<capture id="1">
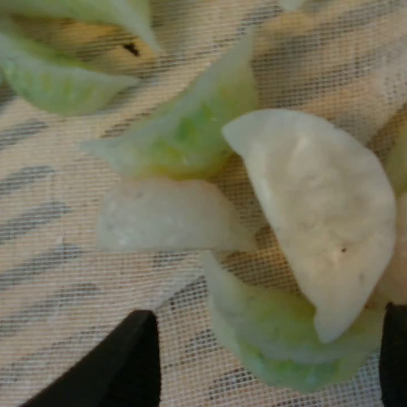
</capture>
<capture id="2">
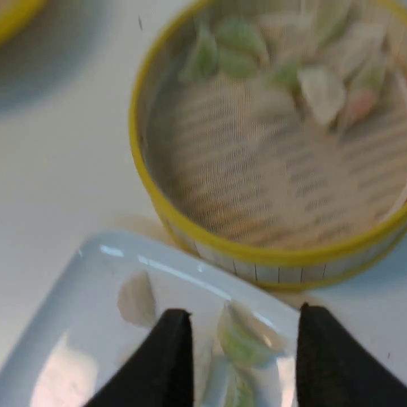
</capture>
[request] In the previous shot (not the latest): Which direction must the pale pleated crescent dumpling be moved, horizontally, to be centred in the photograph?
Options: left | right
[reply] left
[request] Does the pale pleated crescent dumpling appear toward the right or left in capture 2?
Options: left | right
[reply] right
